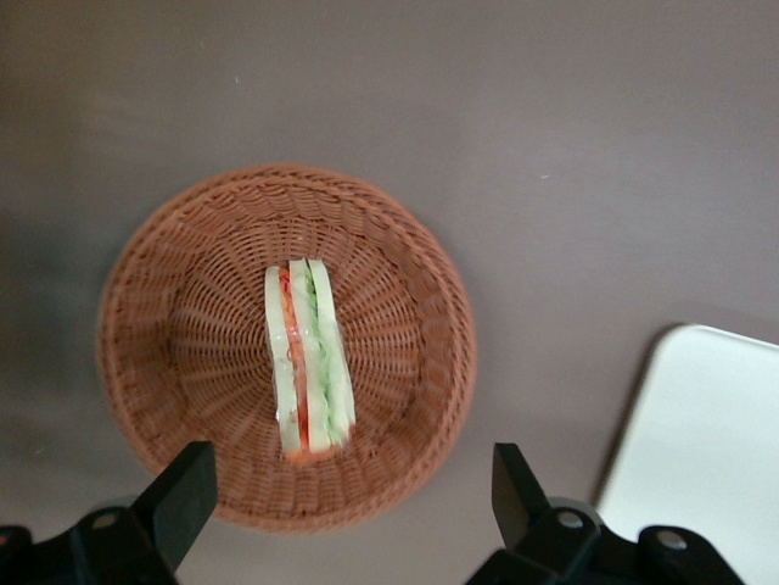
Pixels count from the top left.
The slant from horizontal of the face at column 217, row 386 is 3°.
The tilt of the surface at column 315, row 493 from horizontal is 53°.
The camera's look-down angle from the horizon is 82°.
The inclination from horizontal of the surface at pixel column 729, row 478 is 0°.
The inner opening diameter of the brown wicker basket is 271 mm.
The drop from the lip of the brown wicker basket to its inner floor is 42 mm.
